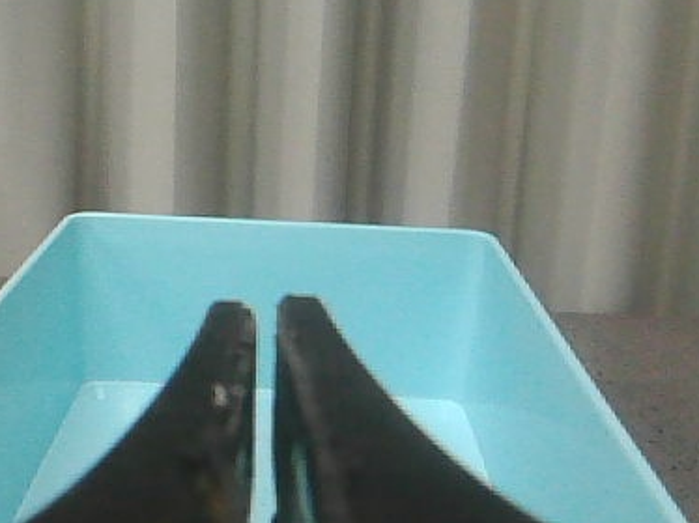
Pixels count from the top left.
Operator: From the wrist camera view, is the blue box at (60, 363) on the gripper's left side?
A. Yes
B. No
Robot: A
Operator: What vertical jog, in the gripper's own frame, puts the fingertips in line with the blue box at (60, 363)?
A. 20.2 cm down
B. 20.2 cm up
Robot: A
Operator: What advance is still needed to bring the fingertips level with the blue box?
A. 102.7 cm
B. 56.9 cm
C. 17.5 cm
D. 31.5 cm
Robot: D
